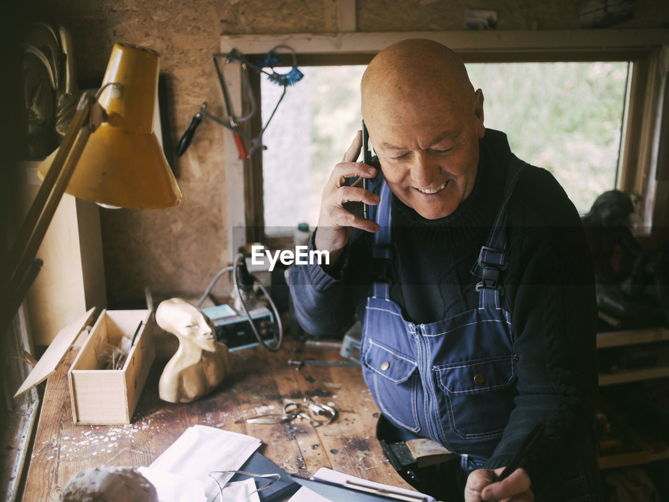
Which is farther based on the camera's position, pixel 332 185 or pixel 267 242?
pixel 267 242

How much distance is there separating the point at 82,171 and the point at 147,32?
3.97ft

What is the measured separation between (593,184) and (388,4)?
1268 mm

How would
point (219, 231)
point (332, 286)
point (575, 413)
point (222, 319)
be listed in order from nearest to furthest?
point (575, 413) → point (332, 286) → point (222, 319) → point (219, 231)

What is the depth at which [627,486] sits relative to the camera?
2.11 m

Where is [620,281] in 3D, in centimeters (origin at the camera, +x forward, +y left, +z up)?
(208, -115, -12)

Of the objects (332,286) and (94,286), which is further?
(94,286)

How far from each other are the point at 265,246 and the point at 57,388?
3.07 ft

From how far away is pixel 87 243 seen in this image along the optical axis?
181 cm

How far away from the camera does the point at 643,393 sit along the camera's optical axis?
2.16m

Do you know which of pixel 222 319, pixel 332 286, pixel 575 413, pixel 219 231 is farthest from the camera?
pixel 219 231

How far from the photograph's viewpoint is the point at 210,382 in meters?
1.51

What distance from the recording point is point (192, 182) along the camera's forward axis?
2.05 meters

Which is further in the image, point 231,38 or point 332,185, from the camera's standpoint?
point 231,38

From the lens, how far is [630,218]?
7.65 ft

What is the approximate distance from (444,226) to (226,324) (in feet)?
2.74

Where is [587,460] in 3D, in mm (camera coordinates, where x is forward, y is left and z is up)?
(1237, -601, -496)

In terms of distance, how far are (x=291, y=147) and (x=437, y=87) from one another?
1.19 meters

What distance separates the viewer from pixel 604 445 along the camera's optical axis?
6.56 feet

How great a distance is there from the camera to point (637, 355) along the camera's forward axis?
6.49 ft

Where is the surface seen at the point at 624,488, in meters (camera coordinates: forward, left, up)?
(2.11, -1.17, -0.96)

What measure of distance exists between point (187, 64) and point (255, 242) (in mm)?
714

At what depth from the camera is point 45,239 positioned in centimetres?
169
